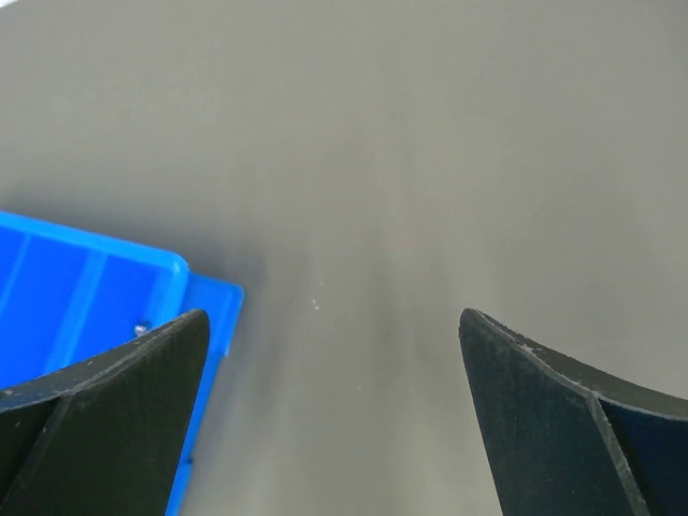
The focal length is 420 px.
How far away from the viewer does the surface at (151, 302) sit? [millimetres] Roughly 350 mm.
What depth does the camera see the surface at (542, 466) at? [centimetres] The surface at (542, 466) sits about 9.0 cm away.
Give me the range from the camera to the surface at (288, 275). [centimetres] The depth is 32.4 cm.
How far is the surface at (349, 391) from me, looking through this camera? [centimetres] Somewhere near 28.9 cm.
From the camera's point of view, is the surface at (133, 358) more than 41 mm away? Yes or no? yes
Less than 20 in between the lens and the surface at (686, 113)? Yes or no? yes
